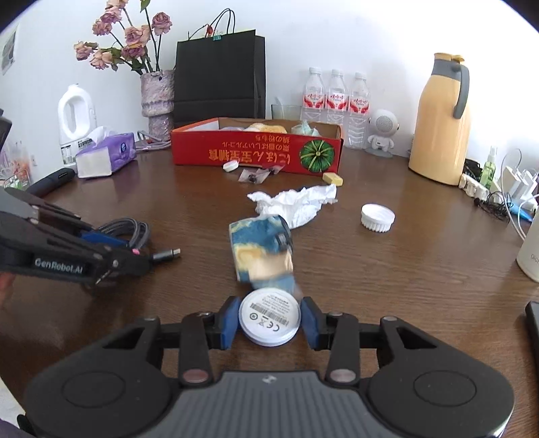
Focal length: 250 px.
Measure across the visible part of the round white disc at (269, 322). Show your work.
True size ≈ 3.5 cm
Edge pixels: (269, 287), (269, 347)
Apparent size = 347 − 287 = 60 px
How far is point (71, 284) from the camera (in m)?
0.182
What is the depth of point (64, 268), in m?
0.114
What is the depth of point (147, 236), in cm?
22.1
